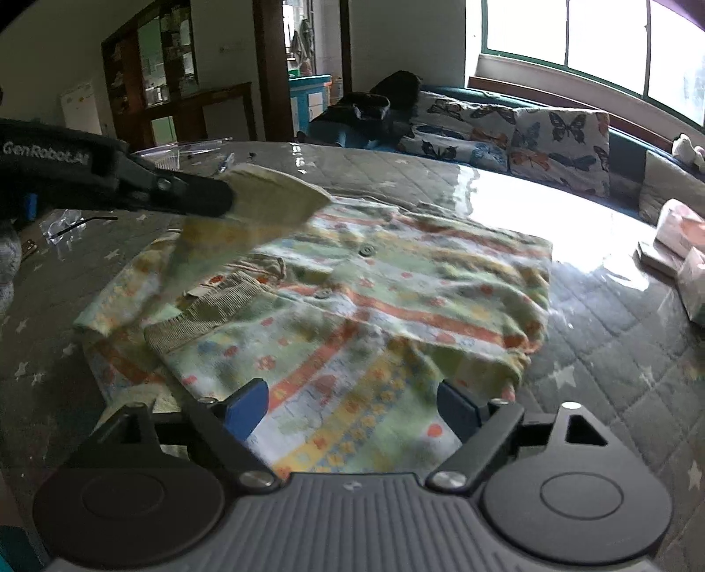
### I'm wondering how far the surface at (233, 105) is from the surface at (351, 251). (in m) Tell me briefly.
Roughly 2.93 m in a straight line.

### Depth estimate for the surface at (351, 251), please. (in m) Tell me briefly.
Approximately 0.30 m.

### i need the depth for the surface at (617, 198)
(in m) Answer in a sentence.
It's about 1.30 m away.

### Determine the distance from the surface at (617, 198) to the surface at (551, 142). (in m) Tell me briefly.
Around 0.50 m.

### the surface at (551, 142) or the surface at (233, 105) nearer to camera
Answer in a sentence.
Pretty sure it's the surface at (551, 142).

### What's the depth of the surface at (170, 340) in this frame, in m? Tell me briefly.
Estimated at 0.20 m.

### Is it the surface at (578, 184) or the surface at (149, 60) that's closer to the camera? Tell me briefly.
Looks like the surface at (578, 184).

